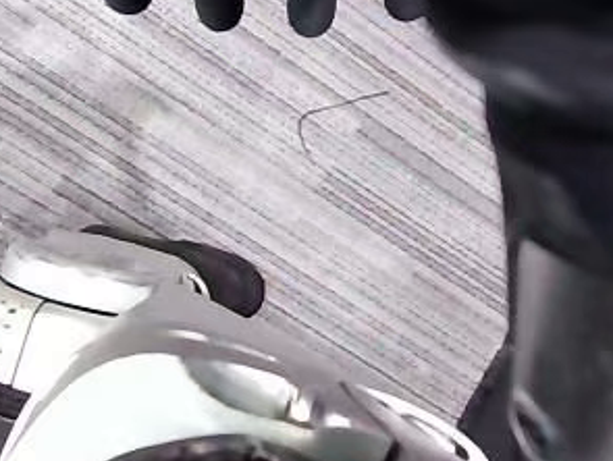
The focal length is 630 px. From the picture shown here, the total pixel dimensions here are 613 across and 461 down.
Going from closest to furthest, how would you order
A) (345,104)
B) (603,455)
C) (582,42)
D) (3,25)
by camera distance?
1. (582,42)
2. (603,455)
3. (3,25)
4. (345,104)

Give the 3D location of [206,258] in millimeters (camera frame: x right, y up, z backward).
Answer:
(-92, -24, -581)

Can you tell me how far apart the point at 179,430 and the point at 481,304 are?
0.599m

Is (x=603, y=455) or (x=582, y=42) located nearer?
(x=582, y=42)

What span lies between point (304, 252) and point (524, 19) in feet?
1.884

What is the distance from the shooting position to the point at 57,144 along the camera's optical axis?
57.0cm

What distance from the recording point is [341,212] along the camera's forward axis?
2.099 ft

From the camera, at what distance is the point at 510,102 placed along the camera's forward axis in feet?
0.221

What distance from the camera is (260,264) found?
2.045ft

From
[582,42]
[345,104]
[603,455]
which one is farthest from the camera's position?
[345,104]

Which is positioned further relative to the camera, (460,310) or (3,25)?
(460,310)

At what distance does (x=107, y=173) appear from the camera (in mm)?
583

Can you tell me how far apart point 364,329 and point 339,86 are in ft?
0.814

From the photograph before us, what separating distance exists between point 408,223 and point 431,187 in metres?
0.045

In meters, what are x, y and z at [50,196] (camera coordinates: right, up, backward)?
(-0.235, 0.032, -0.573)

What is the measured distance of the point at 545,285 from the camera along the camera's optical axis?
80 millimetres

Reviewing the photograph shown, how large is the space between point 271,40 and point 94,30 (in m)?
0.169

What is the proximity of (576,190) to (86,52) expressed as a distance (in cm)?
57.7

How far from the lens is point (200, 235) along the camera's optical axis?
0.608 meters

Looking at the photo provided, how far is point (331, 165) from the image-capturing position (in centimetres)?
63.5

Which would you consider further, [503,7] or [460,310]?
[460,310]

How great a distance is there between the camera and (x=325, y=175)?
2.078ft

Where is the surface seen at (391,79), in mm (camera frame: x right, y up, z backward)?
(89, 158, -646)
